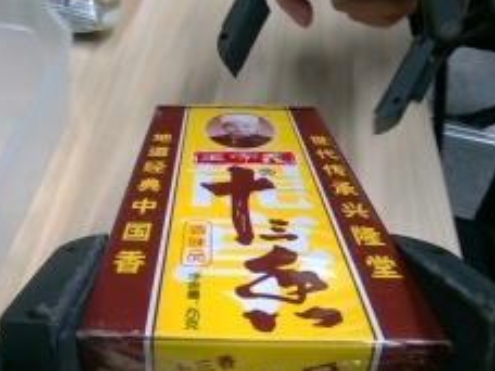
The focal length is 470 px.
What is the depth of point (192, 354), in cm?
7.4
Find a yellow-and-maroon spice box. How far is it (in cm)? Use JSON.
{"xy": [259, 330], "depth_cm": 7.5}
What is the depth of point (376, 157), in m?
0.273
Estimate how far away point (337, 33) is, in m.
0.356
